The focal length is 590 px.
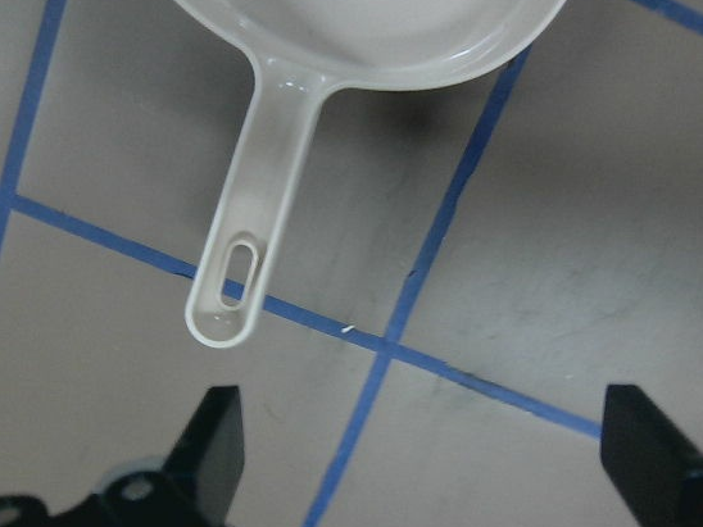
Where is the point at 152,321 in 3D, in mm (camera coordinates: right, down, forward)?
(-114, 33, 344)

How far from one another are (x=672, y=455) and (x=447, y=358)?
0.230m

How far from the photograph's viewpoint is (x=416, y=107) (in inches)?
12.32

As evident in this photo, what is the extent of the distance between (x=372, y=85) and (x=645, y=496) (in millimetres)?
235

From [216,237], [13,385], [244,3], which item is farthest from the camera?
[13,385]

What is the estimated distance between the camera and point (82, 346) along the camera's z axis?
1.144 ft

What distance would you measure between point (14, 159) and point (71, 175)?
32 millimetres

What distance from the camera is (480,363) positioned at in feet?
1.097

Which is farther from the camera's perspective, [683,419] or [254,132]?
[683,419]

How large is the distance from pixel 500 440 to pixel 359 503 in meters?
0.093

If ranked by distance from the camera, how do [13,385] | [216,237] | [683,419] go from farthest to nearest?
[13,385] > [683,419] > [216,237]

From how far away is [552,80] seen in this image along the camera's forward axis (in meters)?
0.302

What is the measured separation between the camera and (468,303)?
328mm

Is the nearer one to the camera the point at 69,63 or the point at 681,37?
the point at 681,37

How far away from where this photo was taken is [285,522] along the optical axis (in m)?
0.361

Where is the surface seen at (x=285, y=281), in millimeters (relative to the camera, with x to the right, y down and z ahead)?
(-37, 10, 336)

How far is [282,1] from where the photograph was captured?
28.8cm

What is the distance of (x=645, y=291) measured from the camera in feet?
1.050

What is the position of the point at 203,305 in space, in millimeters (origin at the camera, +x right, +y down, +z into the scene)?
(-76, 22, 309)

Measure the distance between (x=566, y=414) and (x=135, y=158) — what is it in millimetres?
280

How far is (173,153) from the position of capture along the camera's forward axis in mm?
323

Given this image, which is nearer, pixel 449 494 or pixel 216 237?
pixel 216 237

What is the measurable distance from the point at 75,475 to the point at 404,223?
0.251m
